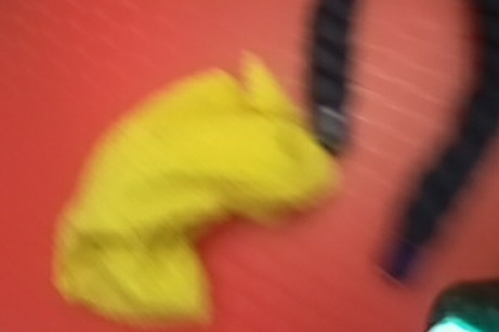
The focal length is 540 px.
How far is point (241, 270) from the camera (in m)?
0.20
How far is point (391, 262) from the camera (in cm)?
19.0
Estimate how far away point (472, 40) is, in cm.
19.6
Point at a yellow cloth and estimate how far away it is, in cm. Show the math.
Location: (218, 148)
Endpoints: (87, 303), (284, 93)
Apparent size = √((284 − 87)² + (303 − 93)²) = 288 px
Physical size ≈ 10.8 cm
Distance = focal length × physical size / apparent size = 540 × 10.8 / 288 = 20.2 cm
